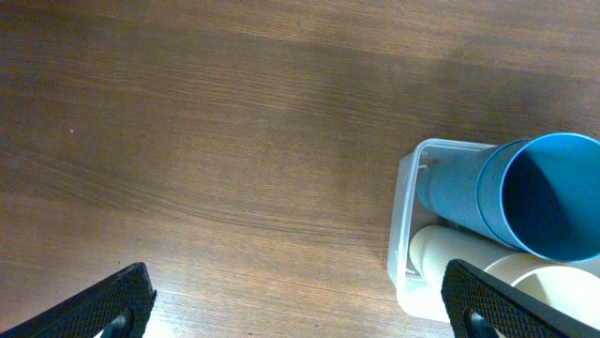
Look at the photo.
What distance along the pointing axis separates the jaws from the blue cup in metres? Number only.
0.185
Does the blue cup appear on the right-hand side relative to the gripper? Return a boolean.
True
